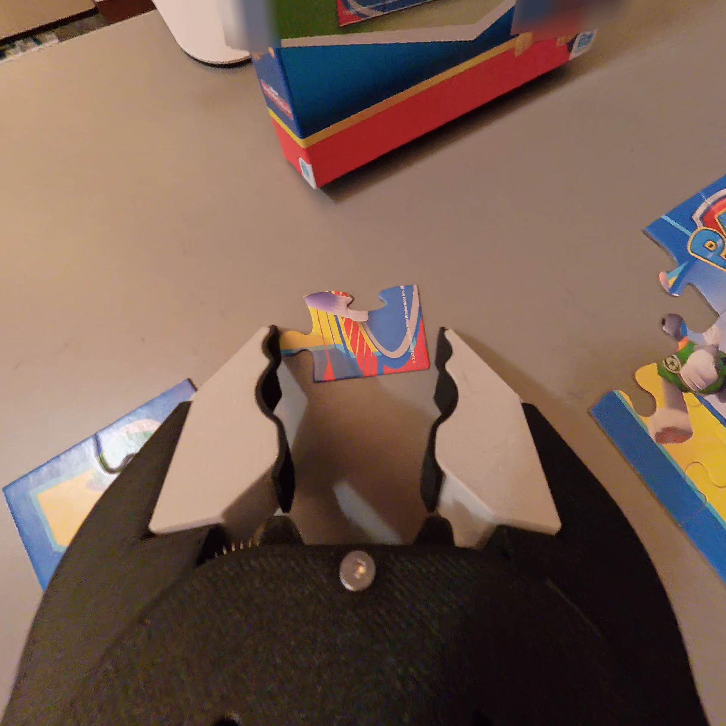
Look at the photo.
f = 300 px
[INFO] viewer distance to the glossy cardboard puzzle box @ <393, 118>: 0.145 metres
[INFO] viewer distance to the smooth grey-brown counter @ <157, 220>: 0.161 metres
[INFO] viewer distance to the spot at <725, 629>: 0.128 metres
